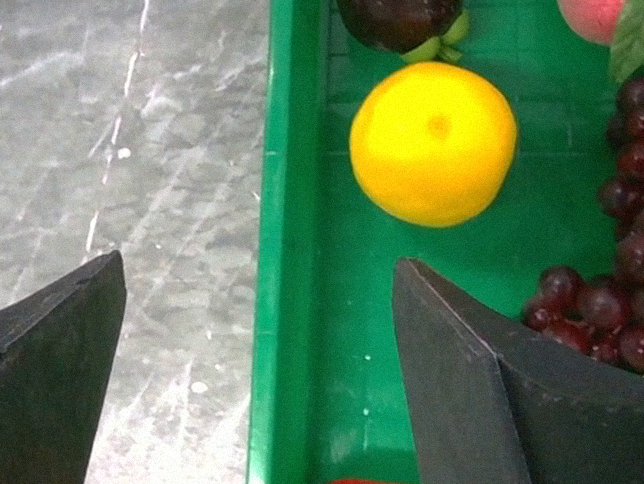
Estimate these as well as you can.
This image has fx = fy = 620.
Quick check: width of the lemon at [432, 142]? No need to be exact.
3 inches
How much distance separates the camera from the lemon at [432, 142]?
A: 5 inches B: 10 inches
B
